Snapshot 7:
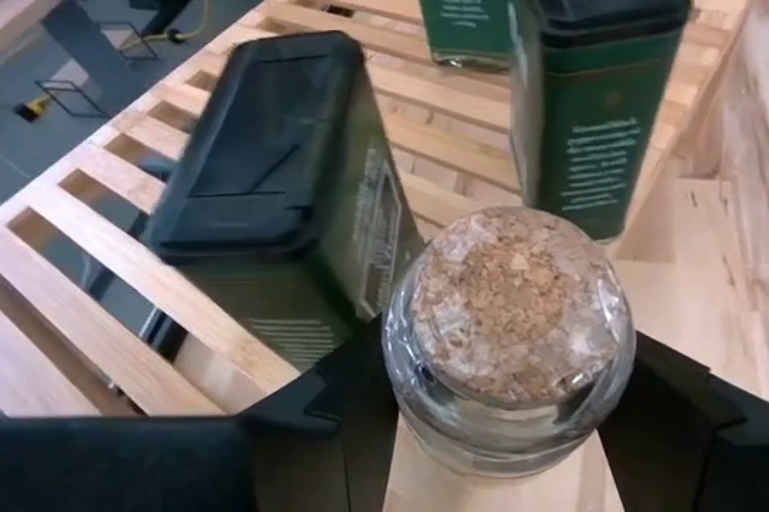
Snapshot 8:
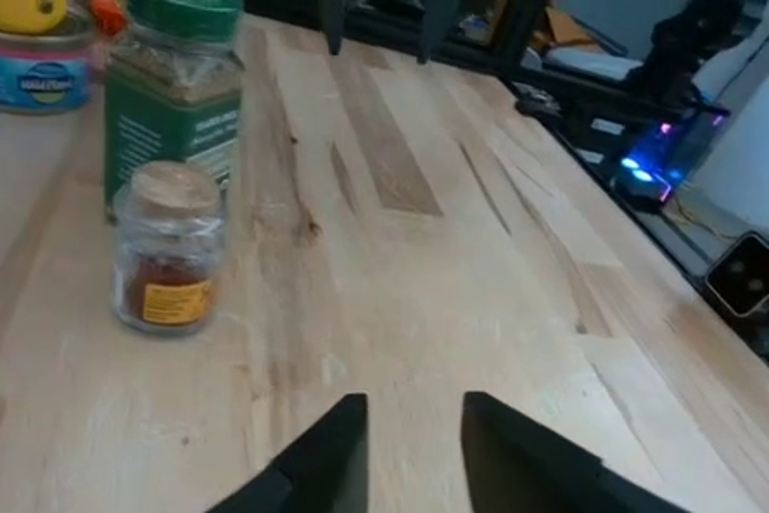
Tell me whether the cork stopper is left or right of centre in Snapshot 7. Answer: Right
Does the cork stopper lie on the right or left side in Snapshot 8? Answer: Left
